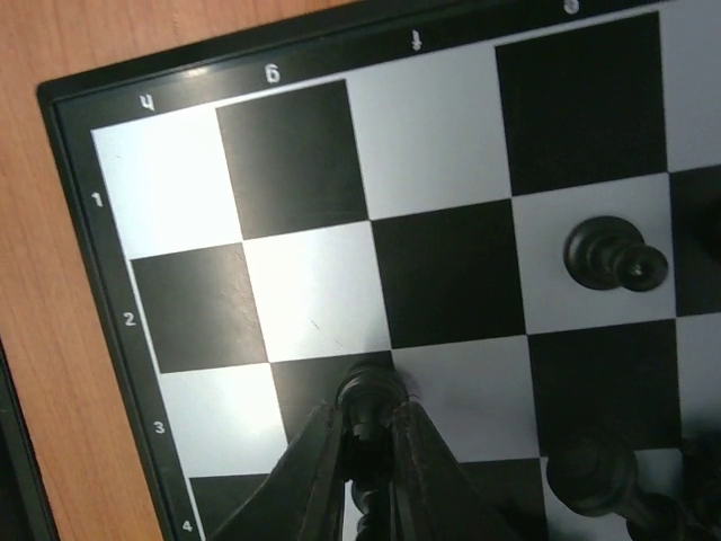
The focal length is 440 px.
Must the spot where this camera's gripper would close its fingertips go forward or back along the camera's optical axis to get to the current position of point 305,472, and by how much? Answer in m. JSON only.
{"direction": "back", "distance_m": 0.033}

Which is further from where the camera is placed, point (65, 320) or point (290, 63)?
point (65, 320)

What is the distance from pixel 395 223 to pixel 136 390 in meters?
0.084

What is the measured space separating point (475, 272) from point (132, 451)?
12.6cm

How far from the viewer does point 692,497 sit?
0.328 ft

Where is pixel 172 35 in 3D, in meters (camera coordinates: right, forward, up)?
(-0.050, 0.116, 0.062)

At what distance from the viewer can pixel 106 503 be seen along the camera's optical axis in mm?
150

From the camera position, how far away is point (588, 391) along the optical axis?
0.333ft

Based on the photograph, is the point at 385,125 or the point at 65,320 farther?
the point at 65,320

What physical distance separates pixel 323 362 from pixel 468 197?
5.2cm

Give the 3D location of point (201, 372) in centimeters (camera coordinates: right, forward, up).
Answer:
(-4.2, 11.6, -2.7)

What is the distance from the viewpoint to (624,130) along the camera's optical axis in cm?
9.0

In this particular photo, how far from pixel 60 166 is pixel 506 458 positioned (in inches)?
5.23

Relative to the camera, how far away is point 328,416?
0.271ft

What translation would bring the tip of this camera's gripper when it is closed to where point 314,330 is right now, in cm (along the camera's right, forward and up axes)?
(-1.2, 1.3, 1.9)

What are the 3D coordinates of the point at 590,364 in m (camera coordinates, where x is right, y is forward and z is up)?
(0.053, 0.100, -0.022)

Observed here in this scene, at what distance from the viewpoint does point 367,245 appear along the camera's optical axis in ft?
0.336

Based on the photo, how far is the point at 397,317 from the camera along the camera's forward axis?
0.105m

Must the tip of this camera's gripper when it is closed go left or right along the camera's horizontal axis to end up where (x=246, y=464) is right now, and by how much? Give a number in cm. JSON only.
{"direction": "left", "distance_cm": 3.2}

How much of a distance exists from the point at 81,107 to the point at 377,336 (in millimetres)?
91

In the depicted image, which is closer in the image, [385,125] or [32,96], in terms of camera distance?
[385,125]

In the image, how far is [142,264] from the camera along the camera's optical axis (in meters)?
0.112

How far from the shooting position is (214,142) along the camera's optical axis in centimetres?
10.3

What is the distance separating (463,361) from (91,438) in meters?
0.126

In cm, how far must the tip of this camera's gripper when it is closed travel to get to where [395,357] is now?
1.9
